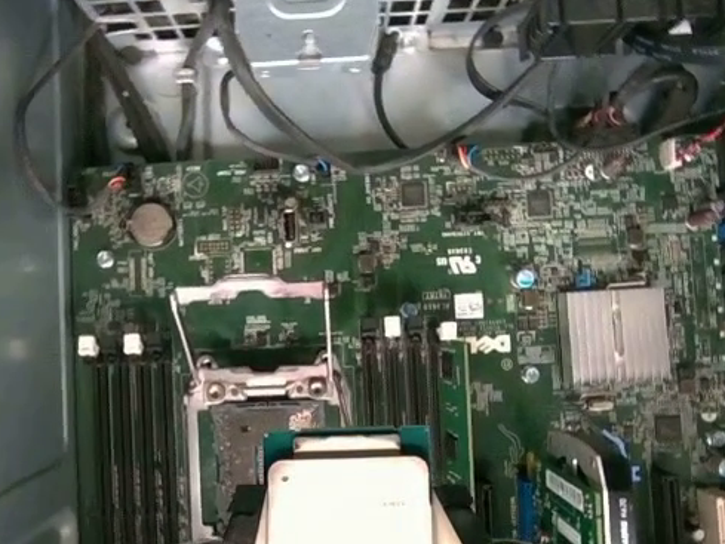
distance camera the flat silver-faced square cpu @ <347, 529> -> 0.150 meters
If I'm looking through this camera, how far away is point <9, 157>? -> 0.222 meters
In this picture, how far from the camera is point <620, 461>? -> 0.209 meters
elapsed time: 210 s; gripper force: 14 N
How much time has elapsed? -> The elapsed time is 210 seconds.
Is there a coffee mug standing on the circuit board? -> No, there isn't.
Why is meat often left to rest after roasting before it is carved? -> Resting helps the meat hold on to its juices when it is cut.
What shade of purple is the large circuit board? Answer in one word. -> Green
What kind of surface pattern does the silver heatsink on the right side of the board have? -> It has a row of parallel ridges, or fins.
